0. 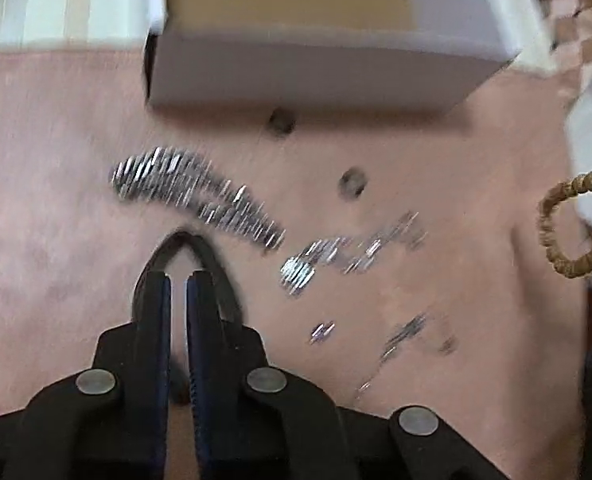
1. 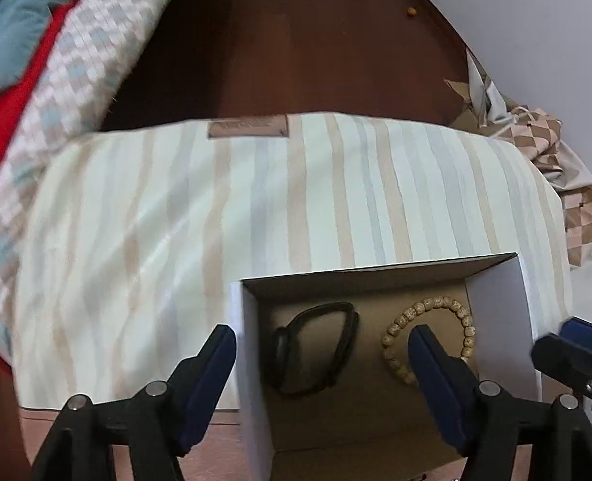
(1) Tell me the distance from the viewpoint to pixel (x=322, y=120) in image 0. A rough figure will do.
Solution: ~26 cm
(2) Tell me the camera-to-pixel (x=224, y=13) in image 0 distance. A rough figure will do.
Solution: ~25 cm
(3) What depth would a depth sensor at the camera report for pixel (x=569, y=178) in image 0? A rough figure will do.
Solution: ~33 cm
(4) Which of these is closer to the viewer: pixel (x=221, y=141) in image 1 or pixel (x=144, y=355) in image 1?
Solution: pixel (x=144, y=355) in image 1
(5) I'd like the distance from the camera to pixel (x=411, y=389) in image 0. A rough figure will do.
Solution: ~25 cm
